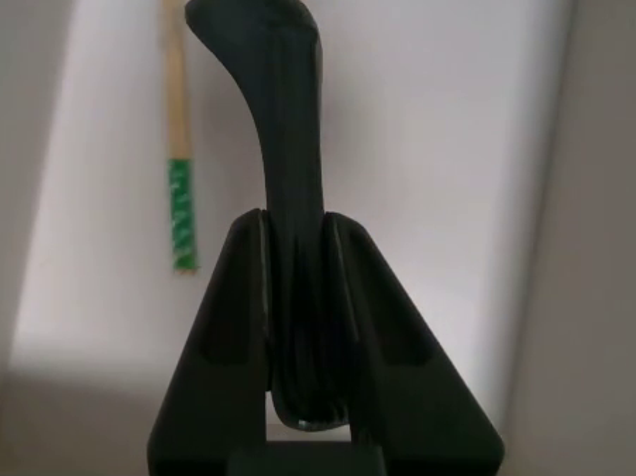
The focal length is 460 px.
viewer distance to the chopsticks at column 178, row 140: 29.7 centimetres
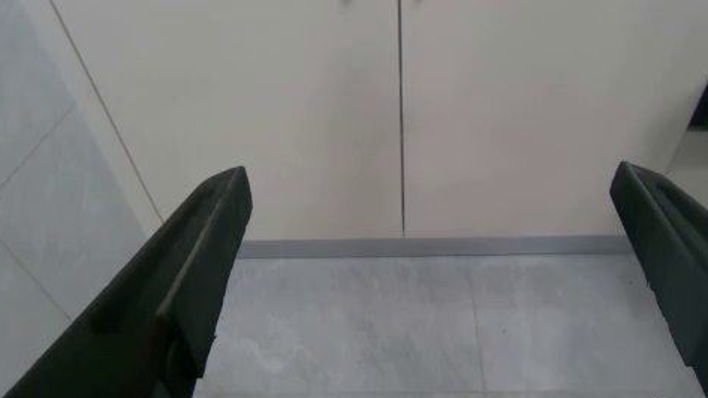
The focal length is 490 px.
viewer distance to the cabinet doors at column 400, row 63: 64.4 centimetres
